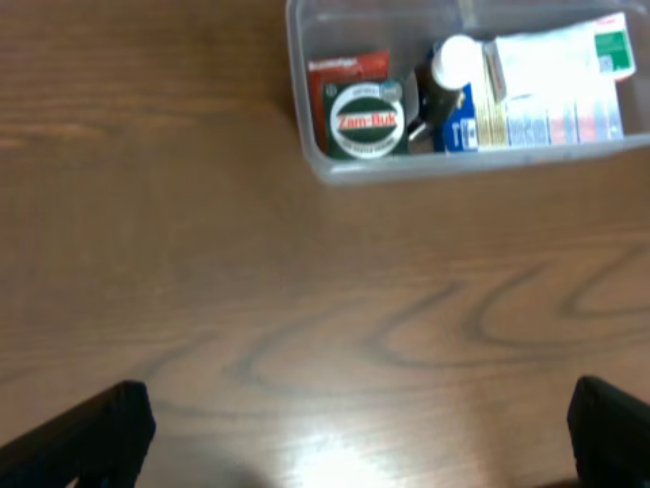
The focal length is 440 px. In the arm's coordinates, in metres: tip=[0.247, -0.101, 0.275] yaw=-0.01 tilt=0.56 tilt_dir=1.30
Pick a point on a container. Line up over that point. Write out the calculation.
Container: pixel (336, 27)
Going straight down, the gripper lands at: (295, 312)
Error right in the picture ≈ 0.025 m
Error up in the picture ≈ 0.222 m
Picture right, in the arm's axes = (cos(yaw), sin(yaw)) = (cos(-0.01), sin(-0.01)) = (1.000, -0.010)
Picture up, in the arm's axes = (-sin(yaw), cos(yaw)) = (0.010, 1.000)
Move = error right · picture right + error up · picture up = 0.025 · (1.000, -0.010) + 0.222 · (0.010, 1.000) = (0.027, 0.222) m
Goal = tip + move = (0.247, -0.101) + (0.027, 0.222) = (0.274, 0.121) m
Length of the move = √(0.027² + 0.222²) = 0.224 m
Lined up before the move (within 0.02 m)? 0.224 ≥ 0.02, so no
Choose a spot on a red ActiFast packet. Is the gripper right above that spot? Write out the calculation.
Red ActiFast packet: pixel (363, 68)
Going straight down, the gripper lands at: (295, 312)
Error right in the picture ≈ 0.050 m
Error up in the picture ≈ 0.200 m
Picture right, in the arm's axes = (cos(yaw), sin(yaw)) = (cos(-0.01), sin(-0.01)) = (1.000, -0.010)
Picture up, in the arm's axes = (-sin(yaw), cos(yaw)) = (0.010, 1.000)
Move = error right · picture right + error up · picture up = 0.050 · (1.000, -0.010) + 0.200 · (0.010, 1.000) = (0.052, 0.200) m
Goal = tip + move = (0.247, -0.101) + (0.052, 0.200) = (0.299, 0.099) m
Length of the move = √(0.052² + 0.200²) = 0.207 m
Lined up (within 0.02 m)? 0.207 ≥ 0.02, so no
